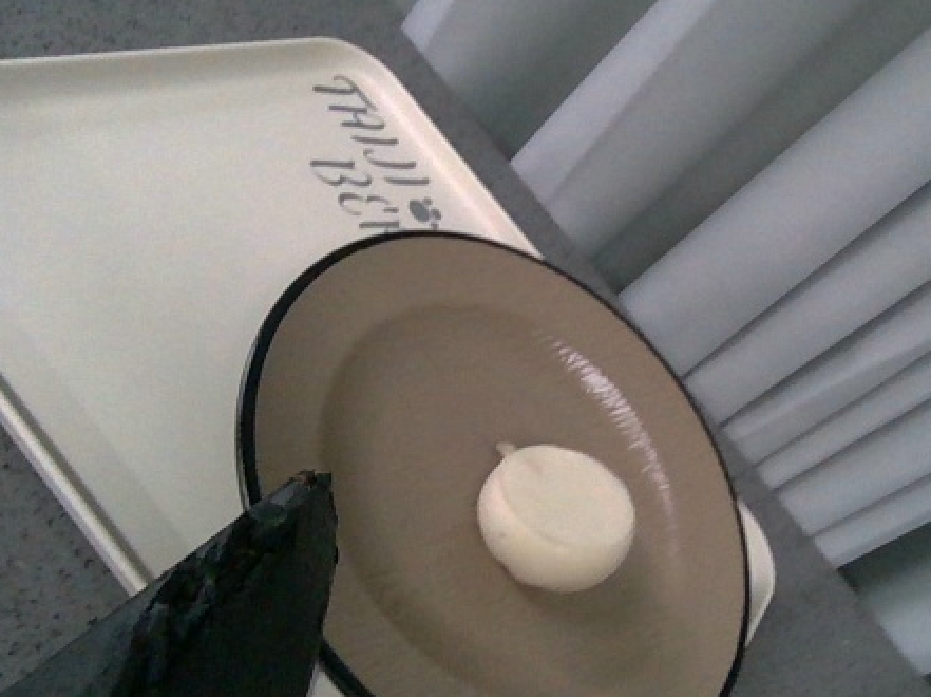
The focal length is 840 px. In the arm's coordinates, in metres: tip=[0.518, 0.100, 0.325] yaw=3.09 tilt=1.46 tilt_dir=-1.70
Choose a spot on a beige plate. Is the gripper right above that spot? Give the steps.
Beige plate: pixel (416, 351)
Going straight down, the gripper lands: below the image
Error right in the image: about 0.020 m
Error up in the image: about 0.190 m
Image right, in the arm's axes = (cos(yaw), sin(yaw)) = (cos(3.09), sin(3.09)) = (-0.999, 0.052)
Image up, in the arm's axes = (-sin(yaw), cos(yaw)) = (-0.052, -0.999)
Move = error right * image right + error up * image up = 0.020 * (-0.999, 0.052) + 0.190 * (-0.052, -0.999) = (-0.030, -0.189) m
Target = tip + move = (0.518, 0.100) + (-0.030, -0.189) = (0.488, -0.089) m
Length of the move = sqrt((-0.030)^2 + (-0.189)^2) = 0.191 m
Lined up (within 0.02 m)? 0.191 >= 0.02, so no
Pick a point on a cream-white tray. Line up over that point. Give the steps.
Cream-white tray: pixel (121, 205)
Going straight down, the gripper lands: below the image
Error right in the image: about -0.102 m
Error up in the image: about 0.219 m
Image right, in the arm's axes = (cos(yaw), sin(yaw)) = (cos(3.09), sin(3.09)) = (-0.999, 0.052)
Image up, in the arm's axes = (-sin(yaw), cos(yaw)) = (-0.052, -0.999)
Move = error right * image right + error up * image up = -0.102 * (-0.999, 0.052) + 0.219 * (-0.052, -0.999) = (0.091, -0.224) m
Target = tip + move = (0.518, 0.100) + (0.091, -0.224) = (0.609, -0.124) m
Length of the move = sqrt(0.091^2 + (-0.224)^2) = 0.242 m
Already lined up (within 0.02 m)? 0.242 >= 0.02, so no
